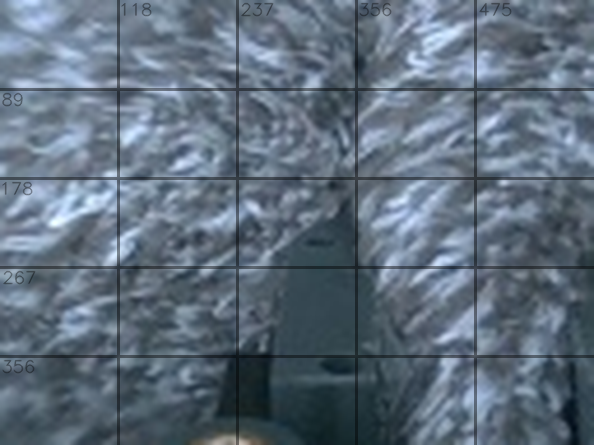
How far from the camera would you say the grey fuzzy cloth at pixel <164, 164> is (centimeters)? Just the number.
13.4

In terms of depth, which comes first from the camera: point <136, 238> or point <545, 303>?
point <545, 303>

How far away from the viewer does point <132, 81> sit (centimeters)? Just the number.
14.3

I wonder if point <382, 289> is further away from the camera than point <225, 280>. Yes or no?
No

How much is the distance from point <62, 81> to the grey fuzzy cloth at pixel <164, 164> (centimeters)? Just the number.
2.2

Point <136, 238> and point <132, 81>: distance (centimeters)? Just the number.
2.6

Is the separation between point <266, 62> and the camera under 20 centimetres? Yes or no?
Yes

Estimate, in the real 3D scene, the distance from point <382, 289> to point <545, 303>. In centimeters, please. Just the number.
1.6

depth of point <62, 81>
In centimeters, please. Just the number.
14.4

